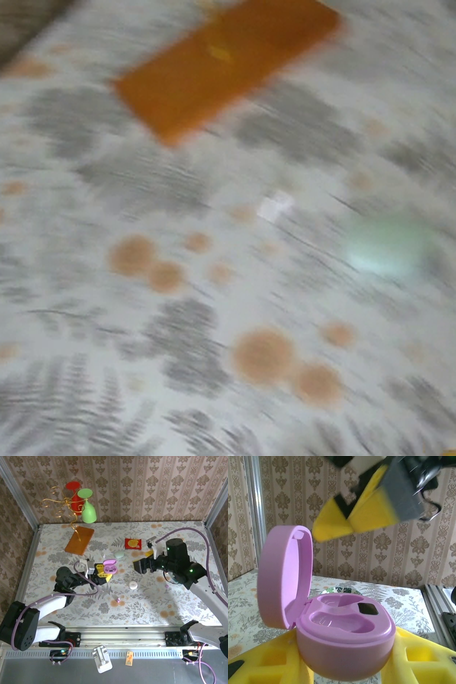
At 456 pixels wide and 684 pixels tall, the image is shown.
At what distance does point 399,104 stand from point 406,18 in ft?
0.39

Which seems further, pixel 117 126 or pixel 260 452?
pixel 117 126

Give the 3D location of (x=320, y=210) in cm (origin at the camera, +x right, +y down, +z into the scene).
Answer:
(7.1, -1.4, 45.4)

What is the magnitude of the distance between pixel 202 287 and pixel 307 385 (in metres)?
0.11

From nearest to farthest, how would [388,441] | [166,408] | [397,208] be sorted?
1. [388,441]
2. [166,408]
3. [397,208]

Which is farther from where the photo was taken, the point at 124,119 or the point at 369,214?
the point at 124,119

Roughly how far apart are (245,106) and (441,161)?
184mm

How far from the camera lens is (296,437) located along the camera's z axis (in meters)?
0.35

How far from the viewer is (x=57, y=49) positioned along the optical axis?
0.70 metres

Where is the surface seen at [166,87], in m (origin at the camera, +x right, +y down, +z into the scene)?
(-0.062, -0.138, 0.570)

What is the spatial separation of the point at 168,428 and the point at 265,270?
13.6 centimetres

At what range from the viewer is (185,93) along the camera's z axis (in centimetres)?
55.8

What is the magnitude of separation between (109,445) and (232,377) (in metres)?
0.10

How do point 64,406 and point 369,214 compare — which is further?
point 369,214

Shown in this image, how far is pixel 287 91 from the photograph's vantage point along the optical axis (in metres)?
0.55

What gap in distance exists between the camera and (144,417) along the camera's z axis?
38.4 centimetres

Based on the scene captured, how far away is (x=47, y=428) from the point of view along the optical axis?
1.299ft

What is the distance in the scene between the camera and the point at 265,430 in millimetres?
360

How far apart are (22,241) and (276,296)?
250 mm

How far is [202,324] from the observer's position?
417 millimetres

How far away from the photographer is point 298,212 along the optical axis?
45.8 cm

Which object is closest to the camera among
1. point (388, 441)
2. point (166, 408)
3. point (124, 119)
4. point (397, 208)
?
point (388, 441)

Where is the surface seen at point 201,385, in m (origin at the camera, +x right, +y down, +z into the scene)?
(-0.019, 0.110, 0.389)
